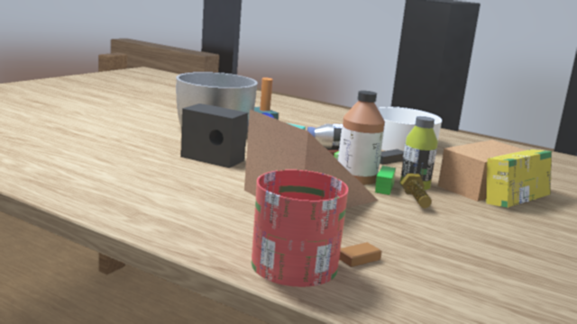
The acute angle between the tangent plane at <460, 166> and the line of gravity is 0 deg.
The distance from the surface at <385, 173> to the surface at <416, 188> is 5.9 cm.
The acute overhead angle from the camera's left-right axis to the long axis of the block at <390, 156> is 38 deg.
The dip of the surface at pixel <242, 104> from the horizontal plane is 87 deg.
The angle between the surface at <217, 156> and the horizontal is 90 deg.
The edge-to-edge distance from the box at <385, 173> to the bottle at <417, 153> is 1.2 cm.
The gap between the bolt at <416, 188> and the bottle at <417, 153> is 1.2 cm.
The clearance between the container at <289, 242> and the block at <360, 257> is 0.7 cm.
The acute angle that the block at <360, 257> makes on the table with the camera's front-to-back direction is 54 deg.
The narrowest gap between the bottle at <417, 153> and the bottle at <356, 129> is 3.7 cm.
